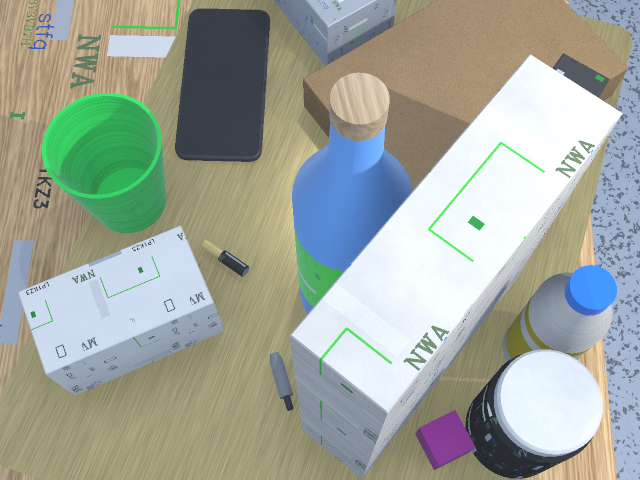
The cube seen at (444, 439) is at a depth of 24.6 inches.
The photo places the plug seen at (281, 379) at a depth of 26.1 inches.
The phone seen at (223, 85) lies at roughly 30.2 inches from the camera.
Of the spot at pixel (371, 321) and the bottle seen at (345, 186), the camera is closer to the spot at pixel (371, 321).
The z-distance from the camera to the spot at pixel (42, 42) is 31.3 inches.
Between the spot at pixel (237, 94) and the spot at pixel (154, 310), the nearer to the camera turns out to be the spot at pixel (154, 310).
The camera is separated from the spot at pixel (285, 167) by 29.3 inches.
